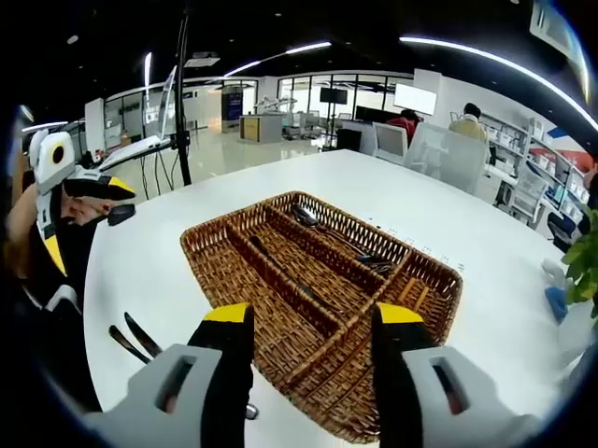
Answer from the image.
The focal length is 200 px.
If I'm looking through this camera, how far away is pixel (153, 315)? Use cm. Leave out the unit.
17.7

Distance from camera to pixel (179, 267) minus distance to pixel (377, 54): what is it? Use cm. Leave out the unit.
-305.0

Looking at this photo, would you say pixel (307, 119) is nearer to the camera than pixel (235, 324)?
No

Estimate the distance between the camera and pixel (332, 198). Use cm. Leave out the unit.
50.3

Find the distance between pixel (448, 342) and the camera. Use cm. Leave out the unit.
17.5

